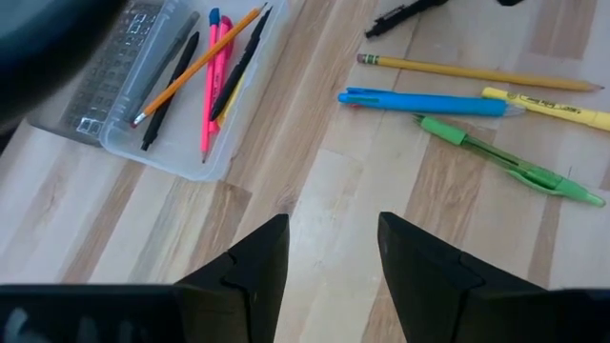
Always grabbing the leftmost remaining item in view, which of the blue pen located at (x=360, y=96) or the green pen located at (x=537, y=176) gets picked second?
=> The green pen.
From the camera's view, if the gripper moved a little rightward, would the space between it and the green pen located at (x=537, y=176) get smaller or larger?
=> Smaller.
